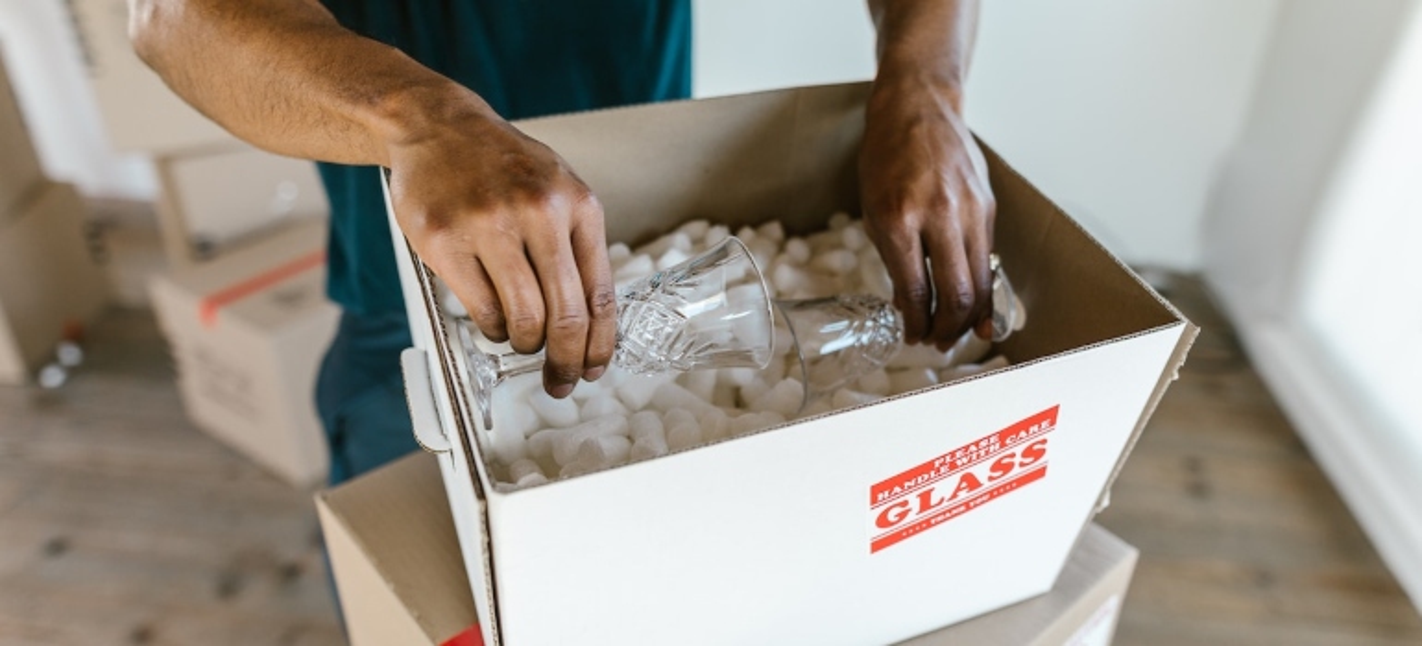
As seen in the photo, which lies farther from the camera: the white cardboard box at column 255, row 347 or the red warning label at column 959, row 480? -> white cardboard box
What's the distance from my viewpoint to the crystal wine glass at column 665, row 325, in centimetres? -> 83.6
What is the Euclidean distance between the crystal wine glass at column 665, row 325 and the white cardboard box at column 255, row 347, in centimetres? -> 106.8
